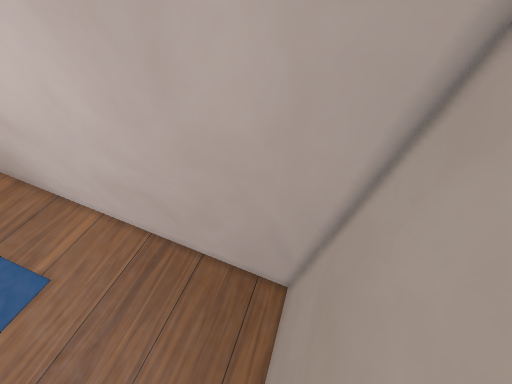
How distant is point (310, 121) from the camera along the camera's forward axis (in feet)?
1.144

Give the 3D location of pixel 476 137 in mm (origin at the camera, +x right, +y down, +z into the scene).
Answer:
(209, -52, 199)

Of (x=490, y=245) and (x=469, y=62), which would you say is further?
(x=469, y=62)

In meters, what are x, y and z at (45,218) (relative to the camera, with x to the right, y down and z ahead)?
(-1.023, 0.129, 1.022)

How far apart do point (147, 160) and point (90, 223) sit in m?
0.712

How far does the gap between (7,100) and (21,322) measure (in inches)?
30.29

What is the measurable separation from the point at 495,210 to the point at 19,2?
72.3 centimetres

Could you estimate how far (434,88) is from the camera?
263mm

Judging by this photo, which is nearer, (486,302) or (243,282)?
(486,302)

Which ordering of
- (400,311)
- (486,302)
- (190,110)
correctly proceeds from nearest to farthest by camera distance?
(486,302), (400,311), (190,110)

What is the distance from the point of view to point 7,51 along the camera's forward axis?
18.43 inches

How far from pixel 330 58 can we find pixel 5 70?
764 millimetres

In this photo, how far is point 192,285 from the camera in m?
0.908

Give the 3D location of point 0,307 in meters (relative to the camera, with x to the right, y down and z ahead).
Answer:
(-0.950, 0.430, 0.783)

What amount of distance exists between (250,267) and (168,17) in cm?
85.8

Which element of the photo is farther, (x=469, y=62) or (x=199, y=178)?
(x=199, y=178)

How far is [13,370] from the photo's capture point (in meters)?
0.688

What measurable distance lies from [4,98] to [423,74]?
3.303 feet

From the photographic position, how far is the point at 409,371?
0.603 ft

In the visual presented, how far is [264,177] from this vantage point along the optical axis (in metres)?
0.483

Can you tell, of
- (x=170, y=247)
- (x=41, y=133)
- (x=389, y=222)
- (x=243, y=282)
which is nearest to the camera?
(x=389, y=222)

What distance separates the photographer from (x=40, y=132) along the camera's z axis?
684 millimetres

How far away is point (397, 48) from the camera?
248mm
